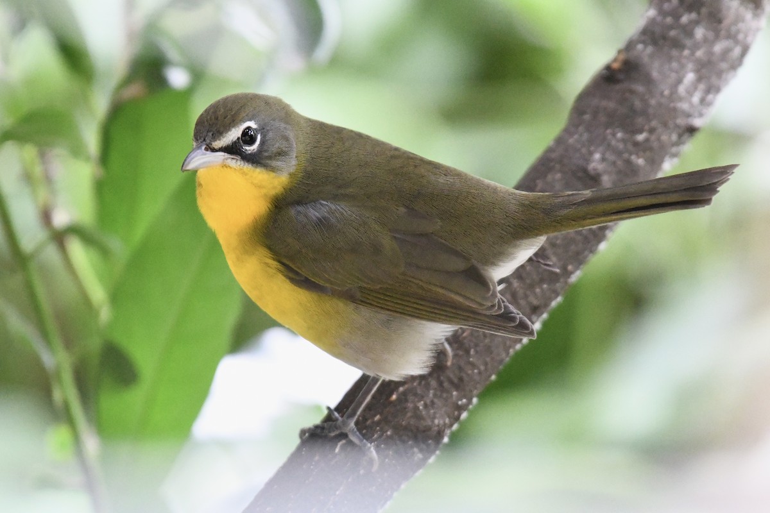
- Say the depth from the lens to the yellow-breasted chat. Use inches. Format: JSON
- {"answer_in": 14}
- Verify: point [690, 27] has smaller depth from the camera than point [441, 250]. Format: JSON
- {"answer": false}
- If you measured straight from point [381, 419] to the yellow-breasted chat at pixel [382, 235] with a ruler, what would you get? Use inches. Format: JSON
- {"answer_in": 2}
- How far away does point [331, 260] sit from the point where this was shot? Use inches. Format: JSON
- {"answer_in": 14}
